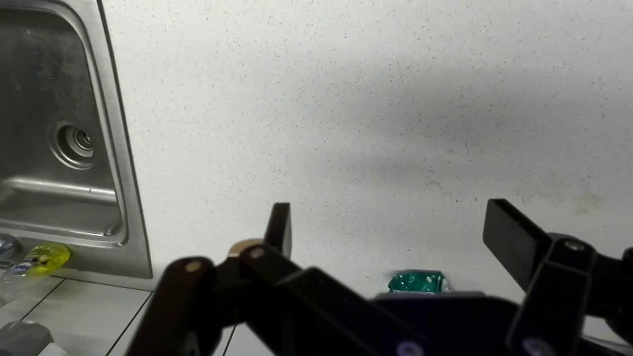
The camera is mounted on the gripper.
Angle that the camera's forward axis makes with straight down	29°
